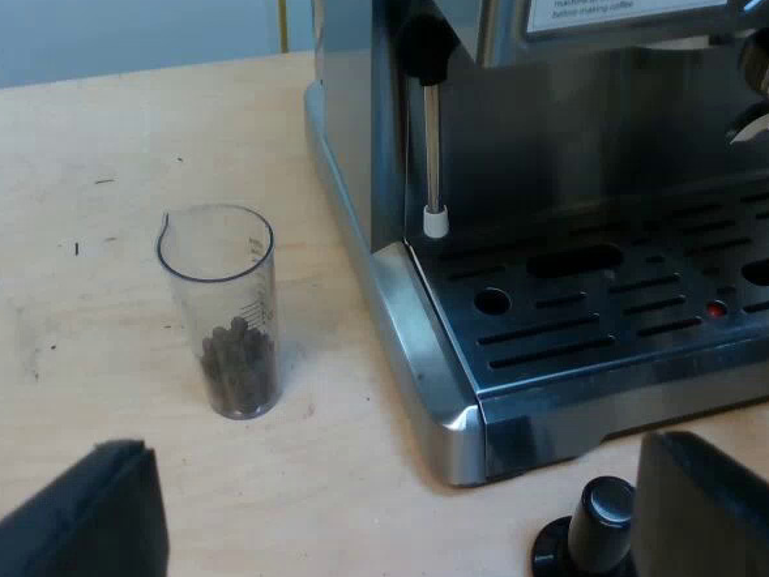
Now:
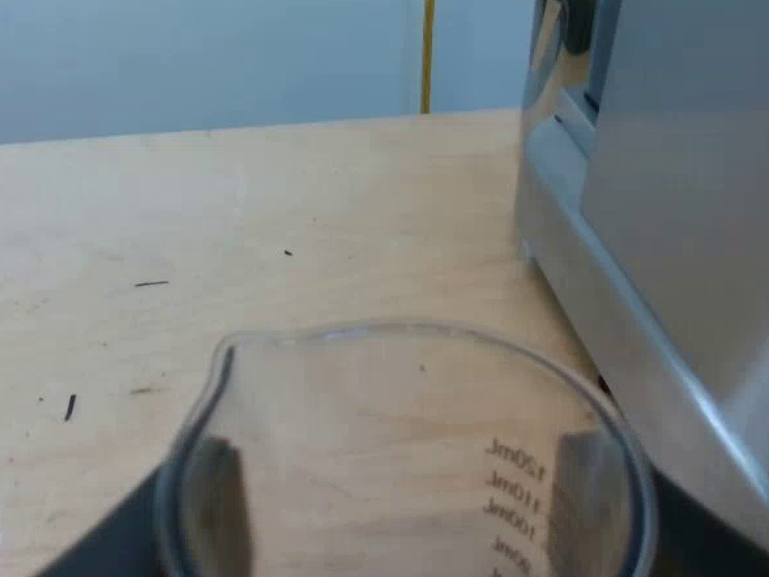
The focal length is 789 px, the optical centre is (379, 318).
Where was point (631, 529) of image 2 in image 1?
on the gripper
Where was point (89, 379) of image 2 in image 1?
[83, 234]
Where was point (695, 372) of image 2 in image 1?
[354, 212]
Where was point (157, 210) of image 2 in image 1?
[97, 135]
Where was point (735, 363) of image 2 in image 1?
[360, 207]
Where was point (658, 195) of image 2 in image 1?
[340, 136]
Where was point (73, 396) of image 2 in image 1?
[77, 243]
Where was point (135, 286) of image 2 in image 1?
[95, 183]
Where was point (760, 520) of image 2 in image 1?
[366, 264]
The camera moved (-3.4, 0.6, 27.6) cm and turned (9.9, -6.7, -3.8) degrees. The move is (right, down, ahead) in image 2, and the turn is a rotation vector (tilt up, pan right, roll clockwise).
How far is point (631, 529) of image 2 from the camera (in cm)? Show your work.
Match in image 1: it moves with the camera, so can't triangulate
Depth ≈ 9.1 cm
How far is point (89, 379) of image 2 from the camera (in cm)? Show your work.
Match in image 1: (83, 234)
Lens distortion: small
With the camera's turn undone = (83, 234) rotated by (-9.9, 6.7, 3.8) degrees = (187, 356)
Disparity in x = 187 - 89 = 98 px
Pixels from centre = 187 - 379 = -192 px
Depth = (focal length * move right - pixels from centre * move ahead) / disparity = (789 * (-3.4) - (-192) * 27.6) / 98 = (-2682.6 - (-5299.2)) / 98 = 2616.6 / 98 = 26.7 cm
